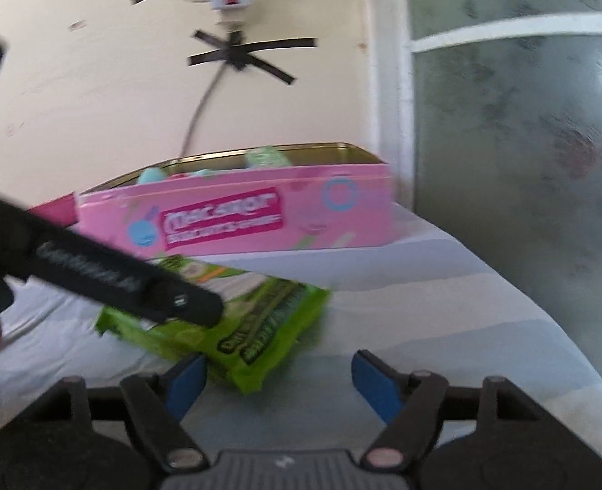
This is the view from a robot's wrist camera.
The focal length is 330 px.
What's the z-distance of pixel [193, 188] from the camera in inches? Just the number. 10.8
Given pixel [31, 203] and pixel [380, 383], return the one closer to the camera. pixel [380, 383]
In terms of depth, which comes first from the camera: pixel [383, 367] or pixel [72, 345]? pixel [383, 367]
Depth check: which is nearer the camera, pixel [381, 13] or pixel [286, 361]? pixel [286, 361]
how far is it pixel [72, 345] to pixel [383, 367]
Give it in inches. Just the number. 7.7
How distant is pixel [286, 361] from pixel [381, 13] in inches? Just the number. 25.0
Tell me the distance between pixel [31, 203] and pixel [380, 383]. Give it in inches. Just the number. 30.1
